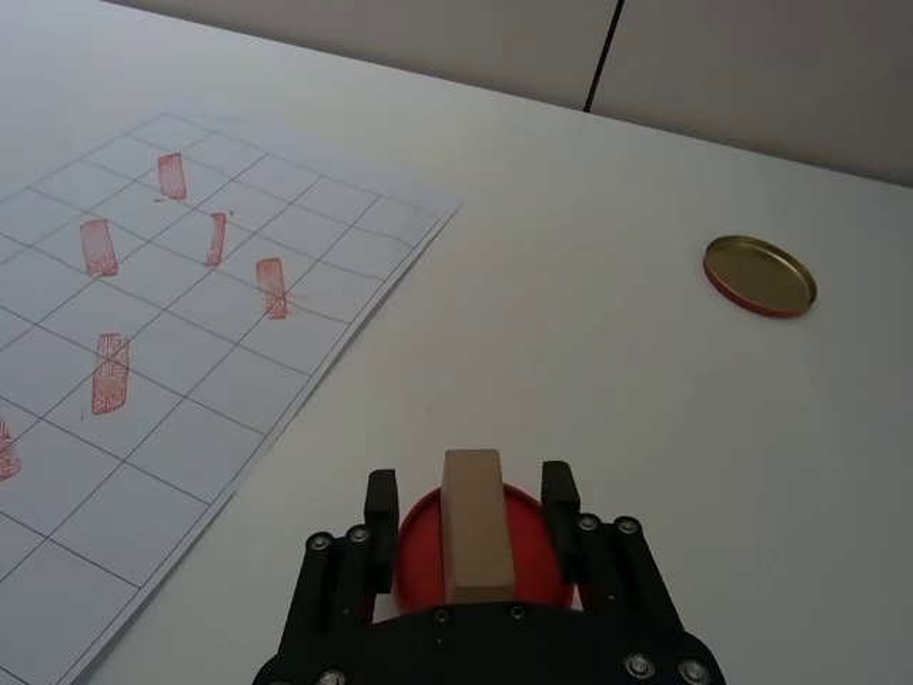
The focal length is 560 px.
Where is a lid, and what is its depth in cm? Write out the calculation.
Pixel: (759, 276)
Endpoints: (705, 250), (812, 303)
Span in pixels = √((812 - 705)² + (303 - 250)²) = 119 px
Actual span ≈ 7.3 cm
Distance from the camera = focal length · actual span / span in pixels = 560 · 7.3 / 119 = 34.4 cm
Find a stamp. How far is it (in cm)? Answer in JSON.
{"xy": [474, 527], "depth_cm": 15.6}
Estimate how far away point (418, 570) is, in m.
0.18
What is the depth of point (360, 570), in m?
0.13
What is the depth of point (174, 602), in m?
0.20
